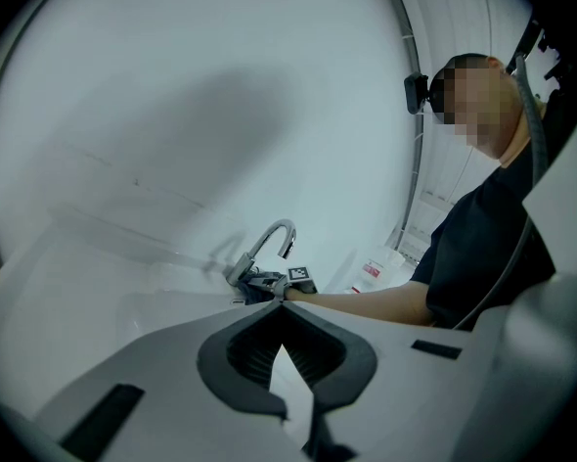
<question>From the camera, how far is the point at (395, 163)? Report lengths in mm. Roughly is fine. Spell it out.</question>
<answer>One thousand one hundred forty-one millimetres</answer>
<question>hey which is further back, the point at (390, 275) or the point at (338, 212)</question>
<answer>The point at (390, 275)</answer>
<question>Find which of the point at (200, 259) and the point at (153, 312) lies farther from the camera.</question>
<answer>The point at (200, 259)</answer>
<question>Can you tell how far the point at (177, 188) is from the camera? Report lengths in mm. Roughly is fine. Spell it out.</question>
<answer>Two hundred seventy-five millimetres</answer>
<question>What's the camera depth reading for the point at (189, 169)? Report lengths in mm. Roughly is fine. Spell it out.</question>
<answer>Two hundred seventy-five millimetres</answer>
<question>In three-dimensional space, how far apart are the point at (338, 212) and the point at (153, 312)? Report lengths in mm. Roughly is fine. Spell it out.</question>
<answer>Eight hundred forty-six millimetres</answer>
